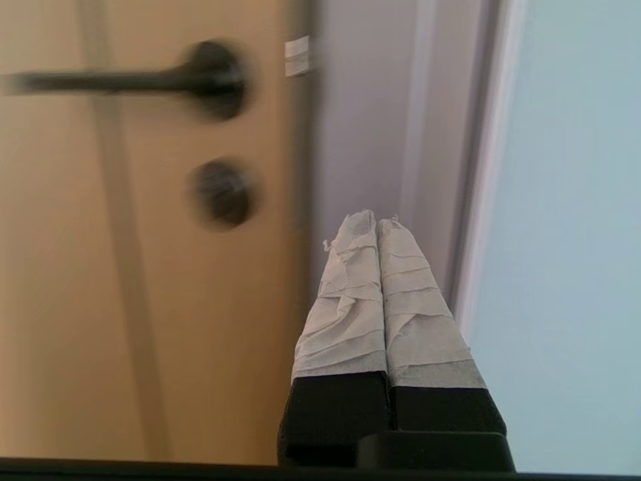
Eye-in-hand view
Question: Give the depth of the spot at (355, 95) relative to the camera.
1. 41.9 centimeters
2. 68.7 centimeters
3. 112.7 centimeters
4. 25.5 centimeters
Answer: 1.

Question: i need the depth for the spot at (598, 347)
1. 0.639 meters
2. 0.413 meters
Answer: 2.

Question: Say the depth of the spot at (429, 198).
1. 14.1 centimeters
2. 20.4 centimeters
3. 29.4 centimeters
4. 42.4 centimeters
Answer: 4.

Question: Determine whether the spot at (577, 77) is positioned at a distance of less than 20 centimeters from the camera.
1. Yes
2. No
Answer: 2.

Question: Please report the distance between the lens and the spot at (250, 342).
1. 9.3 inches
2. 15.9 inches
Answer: 2.

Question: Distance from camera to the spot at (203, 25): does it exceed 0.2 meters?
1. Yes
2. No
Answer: 1.

